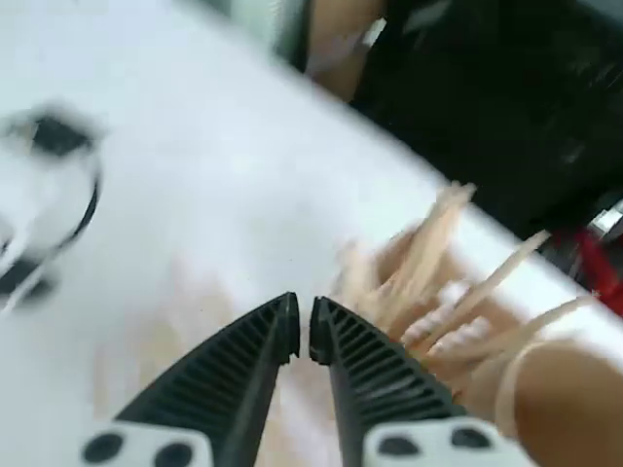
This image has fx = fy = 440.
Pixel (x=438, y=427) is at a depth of 0.08 m.
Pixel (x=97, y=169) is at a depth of 0.38 m.
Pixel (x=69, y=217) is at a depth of 0.35 m.
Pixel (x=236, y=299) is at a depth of 0.35 m.
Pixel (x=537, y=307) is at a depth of 0.42 m.
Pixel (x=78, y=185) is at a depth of 0.37 m.
